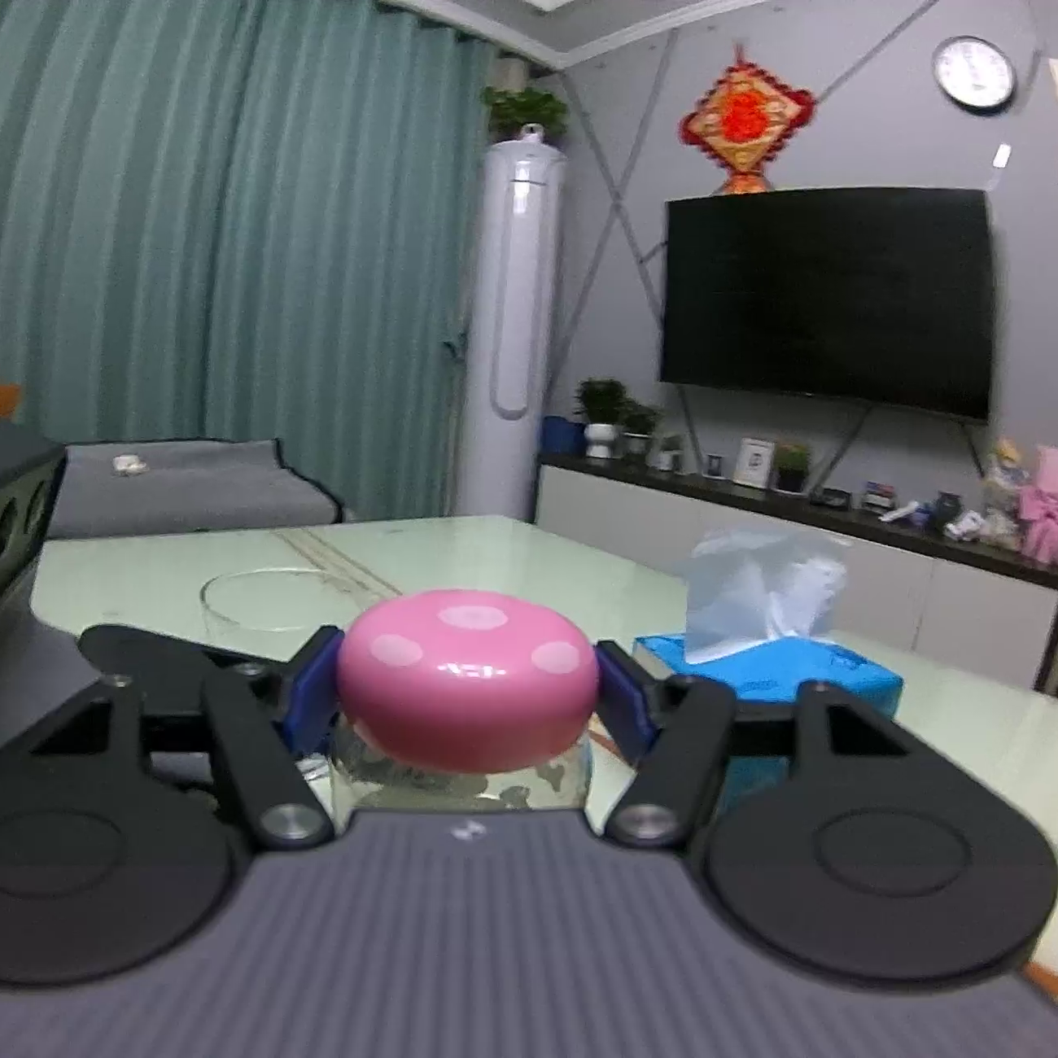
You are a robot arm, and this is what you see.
To be horizontally centred in the photo, the blue tissue box located at (770, 670) would need to move left.
the depth move for the pink cap located at (453, 681) to reach the blue tissue box located at (770, 670), relative to the camera, is farther
To reach the pink cap located at (453, 681), the blue tissue box located at (770, 670) would have to move horizontally in the image, toward the left.
